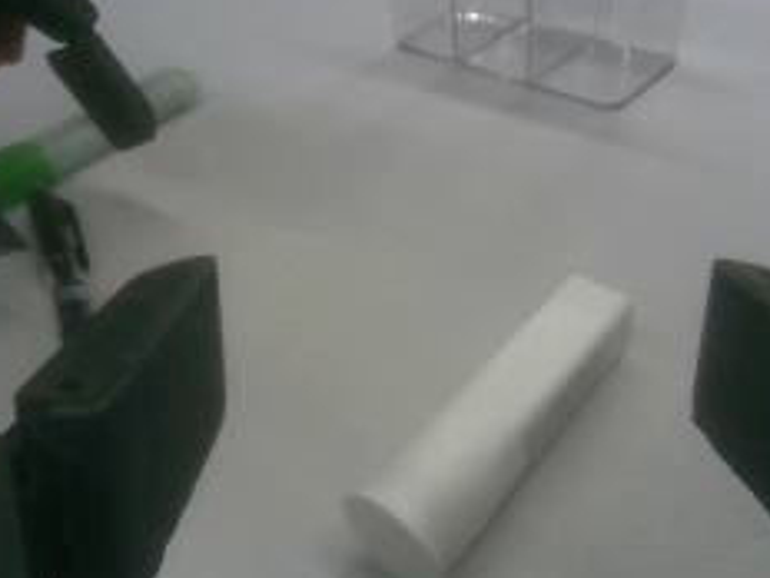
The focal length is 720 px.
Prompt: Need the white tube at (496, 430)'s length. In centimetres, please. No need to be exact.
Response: 9

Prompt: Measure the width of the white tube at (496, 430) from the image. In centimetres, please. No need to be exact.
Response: 2

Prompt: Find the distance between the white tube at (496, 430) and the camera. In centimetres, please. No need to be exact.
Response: 16

